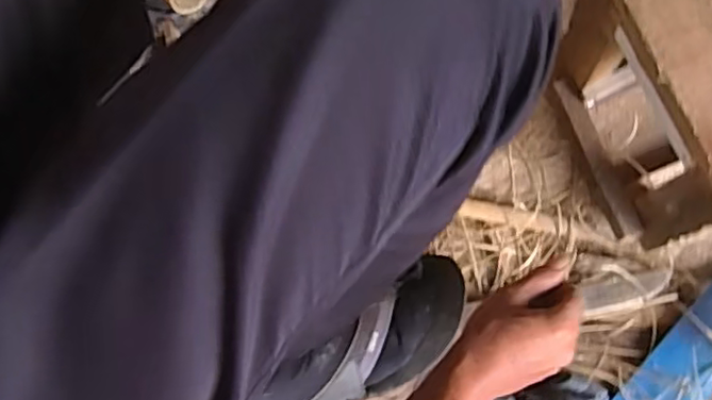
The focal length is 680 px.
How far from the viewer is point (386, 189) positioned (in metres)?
0.296

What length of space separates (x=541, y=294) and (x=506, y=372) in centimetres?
7.5

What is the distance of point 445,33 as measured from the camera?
0.271 meters

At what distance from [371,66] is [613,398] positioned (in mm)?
501

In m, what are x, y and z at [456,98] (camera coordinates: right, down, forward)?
(0.044, -0.043, 0.284)

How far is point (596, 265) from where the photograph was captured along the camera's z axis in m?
0.660

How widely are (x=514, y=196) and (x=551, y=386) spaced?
194 mm

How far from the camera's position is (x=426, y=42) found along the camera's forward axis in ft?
0.888

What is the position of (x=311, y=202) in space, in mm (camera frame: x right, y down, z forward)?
(-17, 1, 285)

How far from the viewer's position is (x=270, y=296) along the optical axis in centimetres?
30.3

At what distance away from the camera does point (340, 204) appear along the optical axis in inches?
11.43

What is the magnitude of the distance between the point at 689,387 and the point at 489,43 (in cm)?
49.1

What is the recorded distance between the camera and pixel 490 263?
692 mm

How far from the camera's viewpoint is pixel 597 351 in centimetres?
64.8

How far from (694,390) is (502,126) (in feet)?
1.494

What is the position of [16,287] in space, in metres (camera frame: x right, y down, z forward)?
(-0.140, 0.037, 0.301)

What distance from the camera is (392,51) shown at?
0.883 ft

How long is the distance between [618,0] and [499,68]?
0.858 feet
